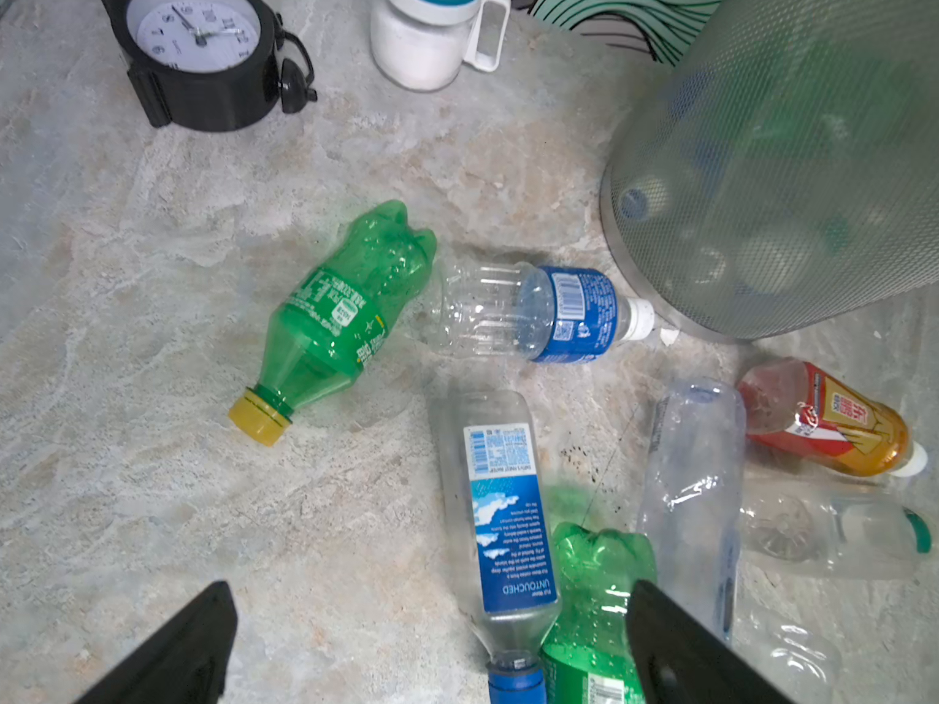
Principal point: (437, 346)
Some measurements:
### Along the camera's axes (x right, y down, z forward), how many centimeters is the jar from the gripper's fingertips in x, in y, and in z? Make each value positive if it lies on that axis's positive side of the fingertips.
[-0.4, -28.9, 21.2]

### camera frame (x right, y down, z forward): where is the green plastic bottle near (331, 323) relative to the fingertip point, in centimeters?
[-5.5, -6.9, 13.5]

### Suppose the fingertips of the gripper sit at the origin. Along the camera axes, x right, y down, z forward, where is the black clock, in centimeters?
[-16.3, -26.7, 20.0]

